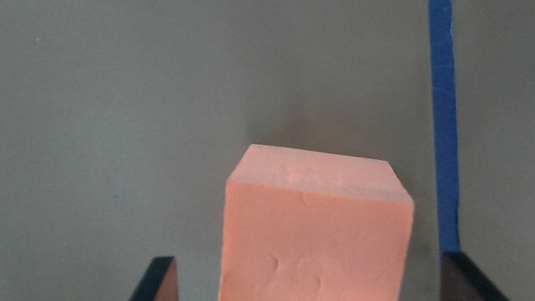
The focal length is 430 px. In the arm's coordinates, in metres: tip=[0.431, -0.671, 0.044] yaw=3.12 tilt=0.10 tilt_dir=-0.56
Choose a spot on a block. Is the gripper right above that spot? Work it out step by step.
Block: pixel (318, 222)
Going straight down, the gripper lands at: (305, 264)
Gap right in the picture ≈ 0.006 m
Gap up in the picture ≈ 0.021 m
Picture right, in the arm's axes = (cos(yaw), sin(yaw)) = (cos(3.12), sin(3.12)) = (-1.000, 0.022)
Picture up, in the arm's axes = (-sin(yaw), cos(yaw)) = (-0.022, -1.000)
Move = gap right * picture right + gap up * picture up = 0.006 * (-1.000, 0.022) + 0.021 * (-0.022, -1.000) = (-0.006, -0.021) m
Goal = tip + move = (0.431, -0.671) + (-0.006, -0.021) = (0.425, -0.692) m
Length of the move = sqrt((-0.006)^2 + (-0.021)^2) = 0.022 m
Lined up (within 0.02 m)? 0.022 >= 0.02, so no
